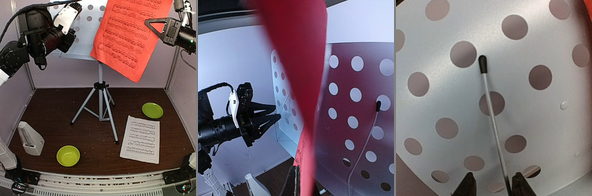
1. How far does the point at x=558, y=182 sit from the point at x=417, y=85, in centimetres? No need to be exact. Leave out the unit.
18
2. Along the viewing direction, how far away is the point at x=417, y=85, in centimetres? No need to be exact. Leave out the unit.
11
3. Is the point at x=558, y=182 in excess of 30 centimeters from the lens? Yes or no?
No.
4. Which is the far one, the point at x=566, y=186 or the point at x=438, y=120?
point at x=566, y=186
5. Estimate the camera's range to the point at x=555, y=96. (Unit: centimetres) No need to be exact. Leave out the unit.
11
